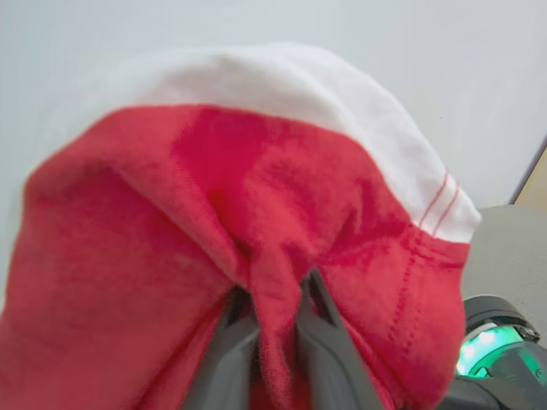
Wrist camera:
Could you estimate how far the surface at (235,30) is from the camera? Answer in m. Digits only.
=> 0.520
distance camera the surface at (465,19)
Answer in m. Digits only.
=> 0.769
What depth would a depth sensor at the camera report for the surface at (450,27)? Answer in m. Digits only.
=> 0.756
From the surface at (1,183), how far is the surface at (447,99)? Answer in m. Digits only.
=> 0.866
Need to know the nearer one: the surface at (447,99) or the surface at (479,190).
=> surface at (447,99)
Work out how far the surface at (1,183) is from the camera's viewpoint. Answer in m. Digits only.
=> 0.426
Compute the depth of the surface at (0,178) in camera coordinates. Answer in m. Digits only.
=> 0.423
